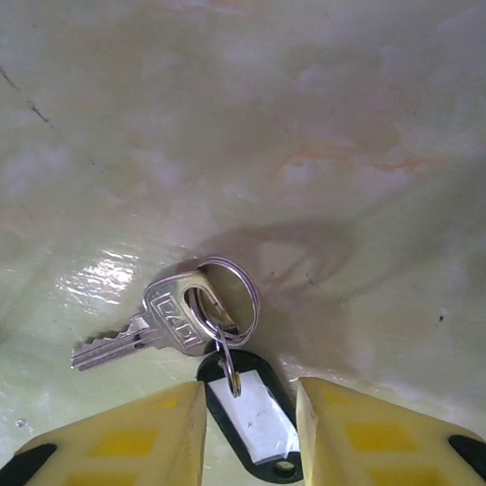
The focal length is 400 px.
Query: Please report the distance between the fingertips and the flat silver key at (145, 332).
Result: Roughly 0.036 meters.
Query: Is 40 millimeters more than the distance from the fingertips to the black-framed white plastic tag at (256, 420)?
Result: Yep.
